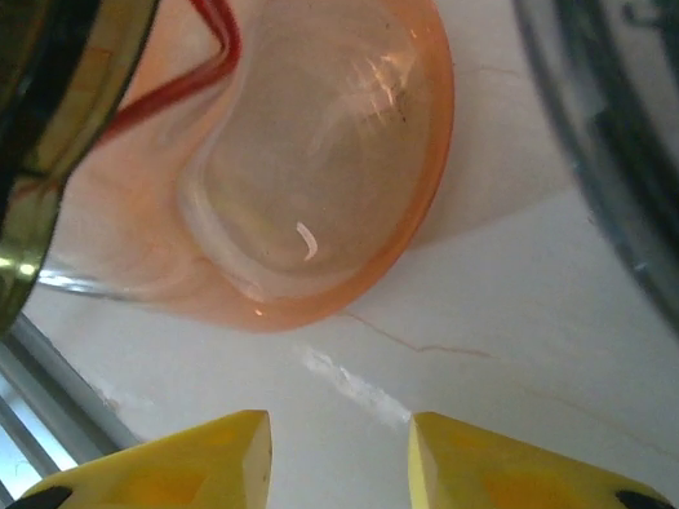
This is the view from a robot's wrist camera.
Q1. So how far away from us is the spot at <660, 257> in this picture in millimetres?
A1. 95

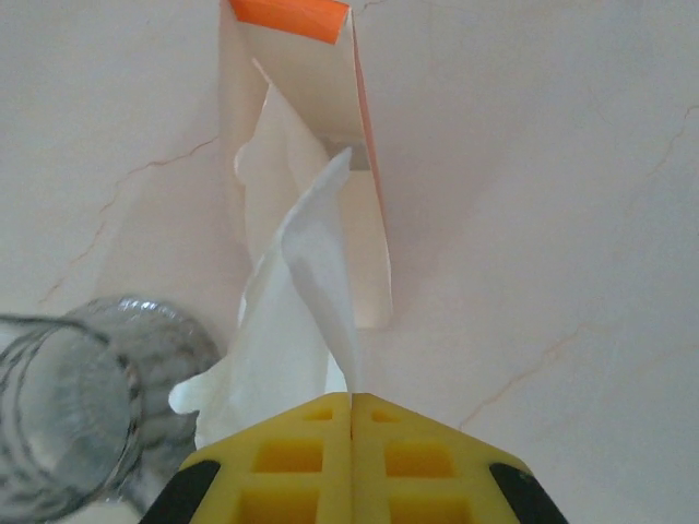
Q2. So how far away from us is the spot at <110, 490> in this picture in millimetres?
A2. 165

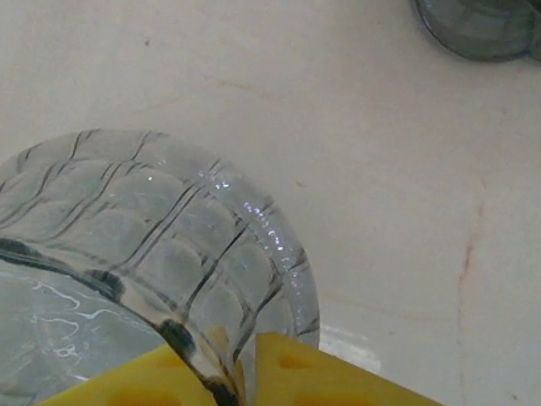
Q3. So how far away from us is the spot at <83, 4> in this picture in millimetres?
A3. 172

